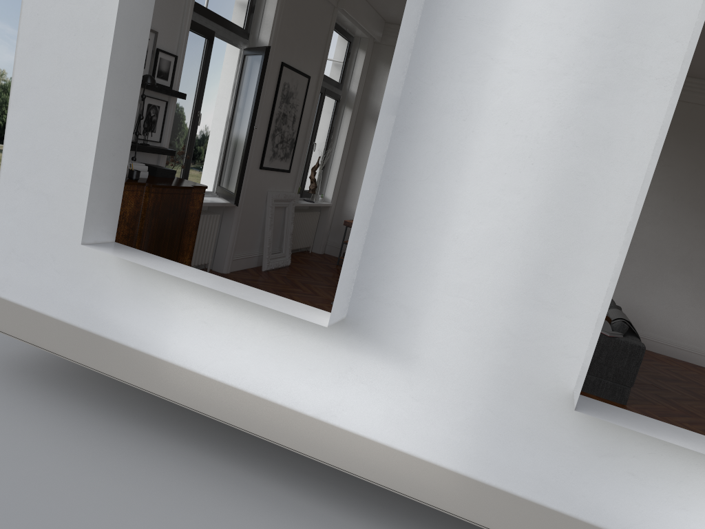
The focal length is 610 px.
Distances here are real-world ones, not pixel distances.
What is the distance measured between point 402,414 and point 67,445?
2150mm

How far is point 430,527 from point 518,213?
2140 mm

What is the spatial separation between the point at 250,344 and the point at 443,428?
4.10ft

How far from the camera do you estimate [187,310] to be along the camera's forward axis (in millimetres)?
3834

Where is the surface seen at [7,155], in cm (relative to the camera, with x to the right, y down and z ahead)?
(-234, -83, 415)

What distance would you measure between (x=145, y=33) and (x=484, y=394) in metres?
2.89

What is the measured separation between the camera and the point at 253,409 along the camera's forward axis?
376cm

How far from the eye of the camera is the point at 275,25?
7.02m

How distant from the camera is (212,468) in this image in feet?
13.2

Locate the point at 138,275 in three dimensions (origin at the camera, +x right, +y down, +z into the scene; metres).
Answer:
(-1.37, -0.02, 3.92)

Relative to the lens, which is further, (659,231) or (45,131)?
(659,231)

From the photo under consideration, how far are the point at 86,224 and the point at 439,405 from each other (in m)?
2.34

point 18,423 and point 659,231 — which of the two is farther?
point 659,231

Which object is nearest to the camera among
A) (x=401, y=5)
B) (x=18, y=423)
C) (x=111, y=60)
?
(x=111, y=60)

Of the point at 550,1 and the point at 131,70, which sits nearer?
the point at 550,1

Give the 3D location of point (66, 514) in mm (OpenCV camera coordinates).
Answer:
(-1521, 1256, 3246)

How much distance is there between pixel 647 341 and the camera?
30.7 feet

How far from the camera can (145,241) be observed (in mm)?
4784

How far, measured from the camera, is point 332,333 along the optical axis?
11.6 ft

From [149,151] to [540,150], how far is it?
357cm

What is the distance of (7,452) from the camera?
365cm

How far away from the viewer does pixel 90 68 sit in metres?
3.86

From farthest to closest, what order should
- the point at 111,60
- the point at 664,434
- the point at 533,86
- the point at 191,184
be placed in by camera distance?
1. the point at 191,184
2. the point at 111,60
3. the point at 533,86
4. the point at 664,434
